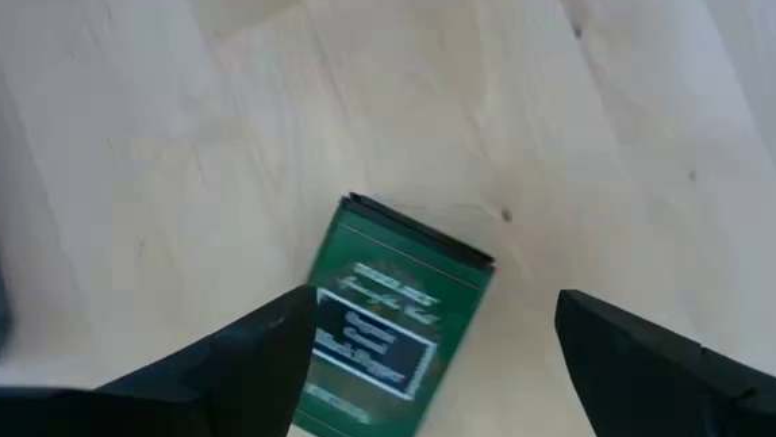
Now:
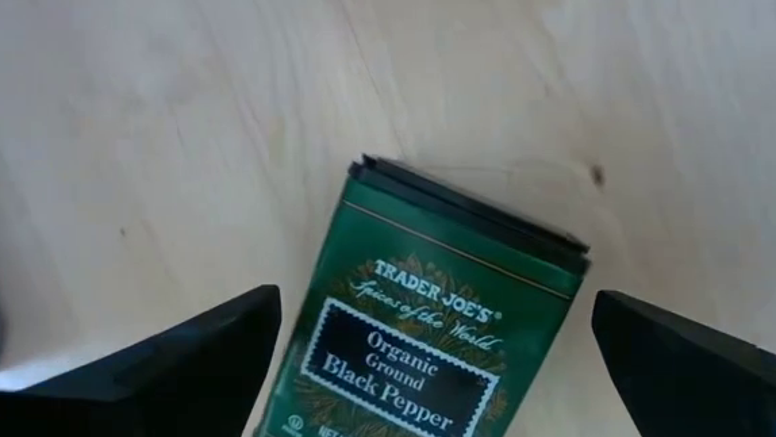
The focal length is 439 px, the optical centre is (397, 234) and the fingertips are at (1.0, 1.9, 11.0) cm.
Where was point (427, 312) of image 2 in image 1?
[390, 299]
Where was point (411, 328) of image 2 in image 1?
[378, 310]
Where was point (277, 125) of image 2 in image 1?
[280, 167]
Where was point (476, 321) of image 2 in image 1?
[422, 305]
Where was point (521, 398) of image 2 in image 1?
[449, 359]
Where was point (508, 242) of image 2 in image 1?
[445, 253]
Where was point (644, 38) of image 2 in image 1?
[537, 131]
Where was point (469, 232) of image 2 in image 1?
[421, 246]
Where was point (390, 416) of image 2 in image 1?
[360, 373]
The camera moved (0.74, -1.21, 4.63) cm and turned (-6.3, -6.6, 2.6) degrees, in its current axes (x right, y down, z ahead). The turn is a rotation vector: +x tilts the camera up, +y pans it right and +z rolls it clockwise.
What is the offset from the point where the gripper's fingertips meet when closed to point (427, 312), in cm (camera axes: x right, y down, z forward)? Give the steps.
In image 1: (390, 299)
Lens distortion: small
With the camera's turn undone = (390, 299) rotated by (6.3, 6.6, -2.6) degrees = (442, 250)
Disparity in y = 250 - 312 = -62 px
Pixels from centre = 250 - 234 = 16 px
Depth = (focal length * move down - pixels from centre * move ahead) / disparity = (439 * (-1.21) - 16 * 4.63) / (-62) = (-531.19 - 74.08) / (-62) = -605.27 / (-62) = 9.8 cm
Right of the camera = (x - centre x) * depth / focal length = (427 - 397) * 9.8 / 439 = 0.7 cm
Down from the camera = (y - centre y) * depth / focal length = (312 - 234) * 9.8 / 439 = 1.7 cm
Offset = (right, down, depth) - fingertips = (0.7, 1.7, 9.8) - (1.0, 1.9, 11.0) = (-0.3, -0.2, -1.2) cm
Between the fingers? yes
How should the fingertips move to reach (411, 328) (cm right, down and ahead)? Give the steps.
In image 1: (378, 310)
Lens distortion: small
With the camera's turn undone = (378, 310) rotated by (6.3, 6.6, -2.6) degrees = (431, 261)
Disparity in y = 261 - 328 = -67 px
Pixels from centre = 261 - 234 = 27 px
Depth = (focal length * move down - pixels from centre * move ahead) / disparity = (439 * (-1.21) - 27 * 4.63) / (-67) = (-531.19 - 125.01) / (-67) = -656.2 / (-67) = 9.8 cm
Right of the camera = (x - centre x) * depth / focal length = (411 - 397) * 9.8 / 439 = 0.3 cm
Down from the camera = (y - centre y) * depth / focal length = (328 - 234) * 9.8 / 439 = 2.1 cm
Offset = (right, down, depth) - fingertips = (0.3, 2.1, 9.8) - (1.0, 1.9, 11.0) = (-0.7, 0.2, -1.2) cm
Between the fingers? yes
